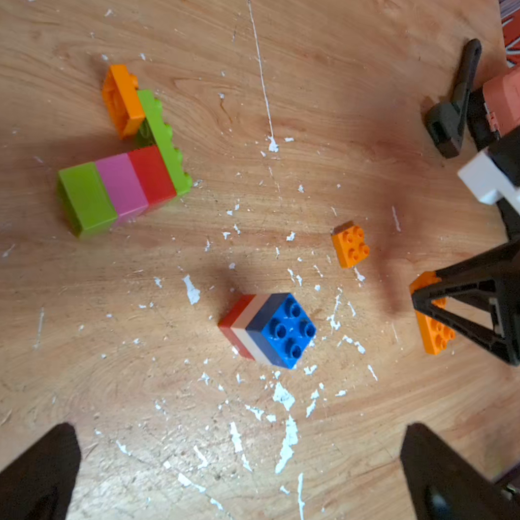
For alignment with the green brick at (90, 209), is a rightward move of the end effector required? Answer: nope
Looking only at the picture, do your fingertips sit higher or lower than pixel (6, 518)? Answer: higher
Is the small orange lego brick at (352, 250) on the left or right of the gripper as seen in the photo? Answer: right
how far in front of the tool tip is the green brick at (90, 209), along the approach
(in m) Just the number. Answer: 0.107
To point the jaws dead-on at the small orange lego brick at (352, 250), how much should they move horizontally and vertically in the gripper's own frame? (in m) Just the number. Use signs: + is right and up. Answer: (0.107, -0.049)
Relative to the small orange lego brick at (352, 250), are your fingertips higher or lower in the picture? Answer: lower
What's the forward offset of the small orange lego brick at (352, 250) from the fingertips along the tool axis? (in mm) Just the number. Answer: 213
